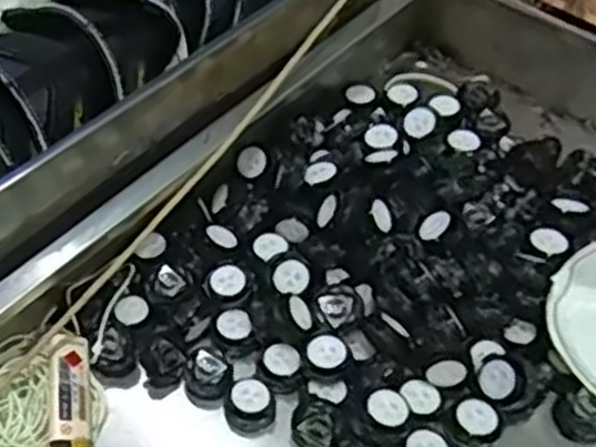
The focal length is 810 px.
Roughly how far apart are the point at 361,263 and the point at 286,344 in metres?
0.063

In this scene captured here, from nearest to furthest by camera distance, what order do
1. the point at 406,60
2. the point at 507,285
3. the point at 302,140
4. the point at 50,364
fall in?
the point at 50,364
the point at 507,285
the point at 302,140
the point at 406,60

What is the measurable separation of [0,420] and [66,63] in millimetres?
206

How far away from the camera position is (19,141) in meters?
0.437

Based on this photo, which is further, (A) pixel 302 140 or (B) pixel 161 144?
(A) pixel 302 140

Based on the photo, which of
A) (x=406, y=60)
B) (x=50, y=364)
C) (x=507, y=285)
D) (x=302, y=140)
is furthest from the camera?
(x=406, y=60)

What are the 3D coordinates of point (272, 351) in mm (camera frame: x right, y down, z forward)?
(-16, 71, 454)

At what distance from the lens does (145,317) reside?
46.1 cm

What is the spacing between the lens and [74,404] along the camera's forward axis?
1.363ft

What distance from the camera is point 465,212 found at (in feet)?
1.667

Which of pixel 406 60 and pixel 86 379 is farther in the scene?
pixel 406 60

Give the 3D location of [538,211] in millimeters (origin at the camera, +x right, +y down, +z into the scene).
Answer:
(137, -6, 521)

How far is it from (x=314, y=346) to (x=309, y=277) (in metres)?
0.044

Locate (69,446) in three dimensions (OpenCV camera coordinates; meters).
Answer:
(-0.119, 0.116, 0.402)

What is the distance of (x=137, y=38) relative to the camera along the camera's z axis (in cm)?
51.2

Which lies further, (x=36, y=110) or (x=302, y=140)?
(x=302, y=140)

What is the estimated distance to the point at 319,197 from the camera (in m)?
0.492

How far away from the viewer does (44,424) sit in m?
0.410

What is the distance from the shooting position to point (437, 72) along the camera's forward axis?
0.636 m

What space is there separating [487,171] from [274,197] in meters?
0.137

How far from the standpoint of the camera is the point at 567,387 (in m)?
0.455

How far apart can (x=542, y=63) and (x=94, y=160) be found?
1.112 feet

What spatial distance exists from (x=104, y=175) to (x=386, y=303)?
0.171 meters
